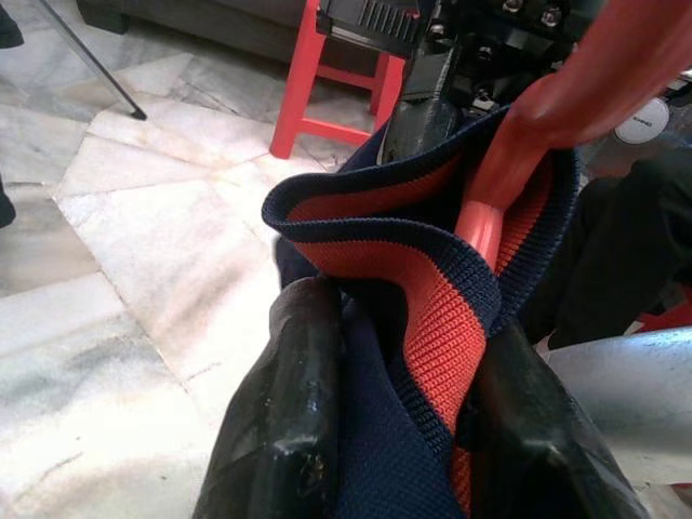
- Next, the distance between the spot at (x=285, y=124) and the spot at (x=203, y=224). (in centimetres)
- About 35 cm.
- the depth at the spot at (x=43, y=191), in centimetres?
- Roughly 98 cm from the viewpoint.
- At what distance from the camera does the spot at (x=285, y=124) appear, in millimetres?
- Maybe 1156 mm.
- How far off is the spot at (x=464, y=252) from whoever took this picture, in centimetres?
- Approximately 6 cm.
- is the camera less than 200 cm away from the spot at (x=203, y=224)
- yep
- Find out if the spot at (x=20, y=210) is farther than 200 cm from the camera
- nope
